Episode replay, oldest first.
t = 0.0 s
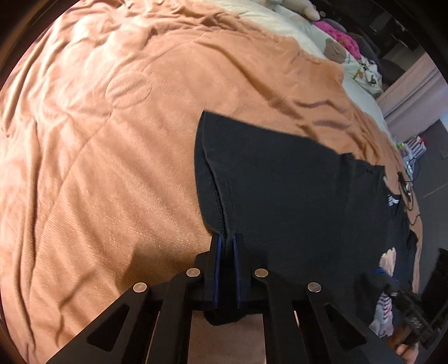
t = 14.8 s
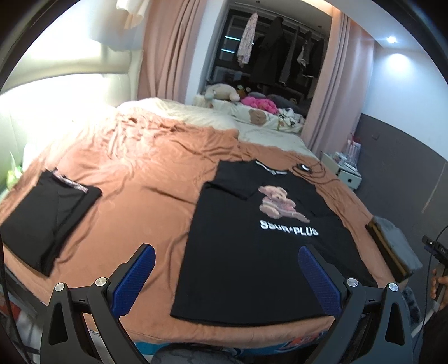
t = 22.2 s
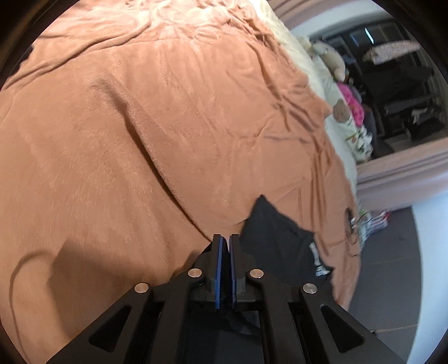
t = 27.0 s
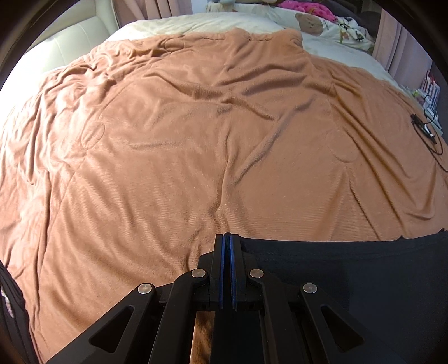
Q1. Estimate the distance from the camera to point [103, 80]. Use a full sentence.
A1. Point [103, 80] appears at a camera distance of 25.6 cm.

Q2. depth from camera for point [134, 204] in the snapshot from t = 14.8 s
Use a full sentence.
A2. From the look of it, point [134, 204] in the snapshot from t = 14.8 s is 42.7 cm from the camera.

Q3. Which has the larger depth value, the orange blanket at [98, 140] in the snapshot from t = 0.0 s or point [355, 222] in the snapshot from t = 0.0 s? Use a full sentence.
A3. Measured from the camera, the farther of the orange blanket at [98, 140] in the snapshot from t = 0.0 s and point [355, 222] in the snapshot from t = 0.0 s is point [355, 222] in the snapshot from t = 0.0 s.

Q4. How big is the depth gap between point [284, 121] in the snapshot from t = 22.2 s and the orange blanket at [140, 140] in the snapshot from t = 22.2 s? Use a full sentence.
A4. The camera's distance to point [284, 121] in the snapshot from t = 22.2 s is greater than its distance to the orange blanket at [140, 140] in the snapshot from t = 22.2 s by 21.2 cm.

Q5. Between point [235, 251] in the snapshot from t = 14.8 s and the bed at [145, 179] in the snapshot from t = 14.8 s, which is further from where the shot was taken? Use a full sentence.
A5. Ranking the bed at [145, 179] in the snapshot from t = 14.8 s and point [235, 251] in the snapshot from t = 14.8 s by depth, the farther comes out as the bed at [145, 179] in the snapshot from t = 14.8 s.

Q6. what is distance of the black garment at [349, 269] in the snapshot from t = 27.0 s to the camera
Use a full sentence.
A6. The range from the camera to the black garment at [349, 269] in the snapshot from t = 27.0 s is 11.0 cm.

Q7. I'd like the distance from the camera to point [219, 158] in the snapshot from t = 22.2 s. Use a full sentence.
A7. The camera depth at point [219, 158] in the snapshot from t = 22.2 s is 19.5 cm.

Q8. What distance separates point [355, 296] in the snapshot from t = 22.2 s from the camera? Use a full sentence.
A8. The camera depth at point [355, 296] in the snapshot from t = 22.2 s is 103.8 cm.

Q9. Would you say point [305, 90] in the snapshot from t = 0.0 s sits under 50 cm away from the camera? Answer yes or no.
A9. Yes.

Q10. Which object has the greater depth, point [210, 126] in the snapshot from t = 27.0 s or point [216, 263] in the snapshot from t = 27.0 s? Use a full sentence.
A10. Checking point [210, 126] in the snapshot from t = 27.0 s against point [216, 263] in the snapshot from t = 27.0 s, the farther from the camera turns out to be point [210, 126] in the snapshot from t = 27.0 s.

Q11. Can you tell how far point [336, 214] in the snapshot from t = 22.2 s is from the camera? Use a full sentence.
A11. In camera coordinates, point [336, 214] in the snapshot from t = 22.2 s has a depth of 46.6 cm.

